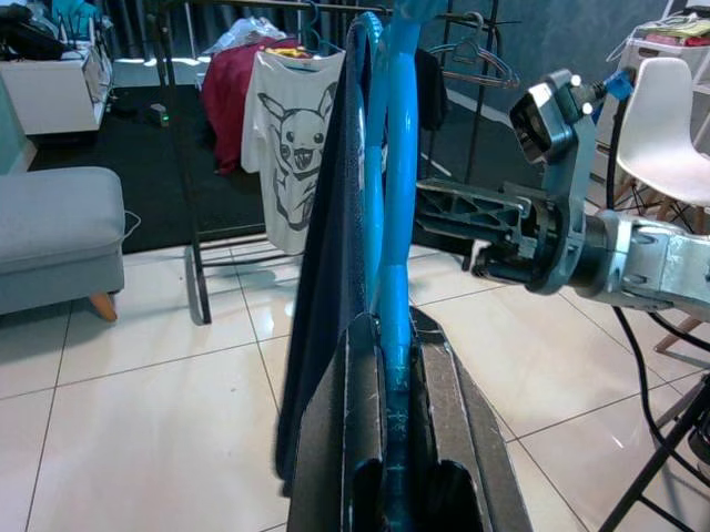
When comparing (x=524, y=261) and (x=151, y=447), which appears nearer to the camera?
(x=524, y=261)

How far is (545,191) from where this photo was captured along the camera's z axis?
1.054 ft

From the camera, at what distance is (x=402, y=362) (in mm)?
81

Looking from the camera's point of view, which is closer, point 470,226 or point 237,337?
point 470,226

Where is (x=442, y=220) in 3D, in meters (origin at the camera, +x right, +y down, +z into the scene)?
(0.051, -0.027, 0.277)

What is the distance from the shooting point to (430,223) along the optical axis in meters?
0.279

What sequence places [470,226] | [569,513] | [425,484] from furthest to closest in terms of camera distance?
1. [569,513]
2. [470,226]
3. [425,484]

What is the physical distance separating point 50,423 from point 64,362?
7.90 inches

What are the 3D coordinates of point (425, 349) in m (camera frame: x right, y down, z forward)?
(0.012, 0.015, 0.080)

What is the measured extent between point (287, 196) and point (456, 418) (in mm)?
1393

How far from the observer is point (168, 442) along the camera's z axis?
1.057 metres

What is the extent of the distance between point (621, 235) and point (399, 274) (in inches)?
10.75

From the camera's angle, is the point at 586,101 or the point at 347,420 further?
the point at 586,101

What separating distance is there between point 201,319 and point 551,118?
1.304 m

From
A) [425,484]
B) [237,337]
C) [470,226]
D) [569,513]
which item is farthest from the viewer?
[237,337]

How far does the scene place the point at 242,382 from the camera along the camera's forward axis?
1.226m

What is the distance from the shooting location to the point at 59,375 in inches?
46.58

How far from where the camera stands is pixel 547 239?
29.7 cm

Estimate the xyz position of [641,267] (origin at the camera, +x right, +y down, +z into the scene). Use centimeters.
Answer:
(19.2, 0.2, 30.3)

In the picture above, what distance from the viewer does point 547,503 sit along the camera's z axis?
1.010 meters

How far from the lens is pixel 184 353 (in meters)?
1.294

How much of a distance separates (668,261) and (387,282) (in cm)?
29.4

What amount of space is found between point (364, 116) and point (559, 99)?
0.189 metres
